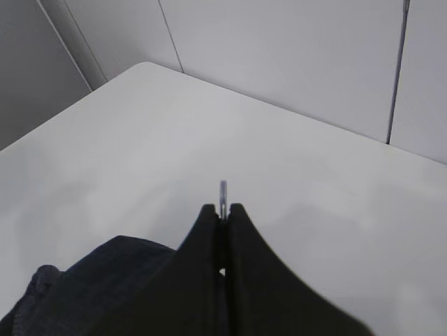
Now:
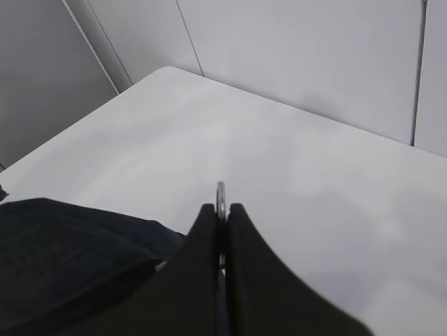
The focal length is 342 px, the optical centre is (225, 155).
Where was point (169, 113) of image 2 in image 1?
[149, 111]
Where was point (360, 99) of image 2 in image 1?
[340, 99]
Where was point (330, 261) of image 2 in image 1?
[315, 255]
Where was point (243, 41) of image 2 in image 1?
[225, 40]
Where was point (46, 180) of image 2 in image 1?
[20, 179]
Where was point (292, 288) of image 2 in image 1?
on the gripper
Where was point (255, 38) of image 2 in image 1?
[238, 37]
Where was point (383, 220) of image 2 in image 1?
[363, 214]
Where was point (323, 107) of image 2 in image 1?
[304, 106]
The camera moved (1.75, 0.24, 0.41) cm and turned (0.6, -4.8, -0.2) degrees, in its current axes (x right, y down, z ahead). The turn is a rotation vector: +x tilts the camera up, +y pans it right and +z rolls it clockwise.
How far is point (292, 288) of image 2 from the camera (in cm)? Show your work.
Same point in image 1: it moves with the camera, so can't triangulate
Estimated depth ≈ 7.1 cm
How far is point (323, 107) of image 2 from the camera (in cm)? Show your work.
Same point in image 1: (304, 106)
Lens distortion: small
Corrected for the turn = (304, 106) rotated by (-0.6, 4.8, 0.2) degrees = (335, 109)
Shift in x = 335 − 323 = 12 px
Pixels from centre = 335 − 225 = 110 px
Depth = (focal length × move right − pixels from centre × move ahead) ÷ shift = (342 × 1.75 − 110 × 0.41) ÷ 12 = (598.5 − 45.1) ÷ 12 = 553.4 ÷ 12 = 46.1 cm
